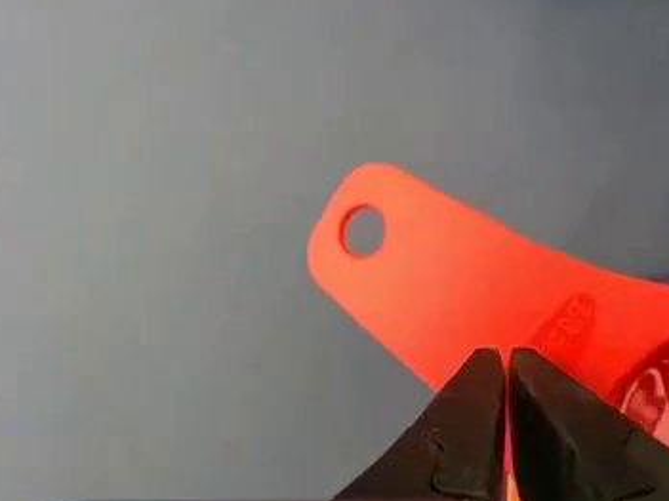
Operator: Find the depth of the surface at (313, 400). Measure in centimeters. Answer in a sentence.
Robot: From the look of it, the surface at (313, 400) is 17.3 cm from the camera.
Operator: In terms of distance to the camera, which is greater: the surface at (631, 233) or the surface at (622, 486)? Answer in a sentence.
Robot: For the surface at (631, 233) versus the surface at (622, 486), the deeper object is the surface at (631, 233).
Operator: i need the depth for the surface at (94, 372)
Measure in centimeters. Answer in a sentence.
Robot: From the lens, the surface at (94, 372) is about 18.8 cm away.
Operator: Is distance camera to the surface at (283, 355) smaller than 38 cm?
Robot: Yes
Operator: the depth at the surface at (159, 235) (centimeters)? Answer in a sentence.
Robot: The distance between the lens and the surface at (159, 235) is 18.4 cm.
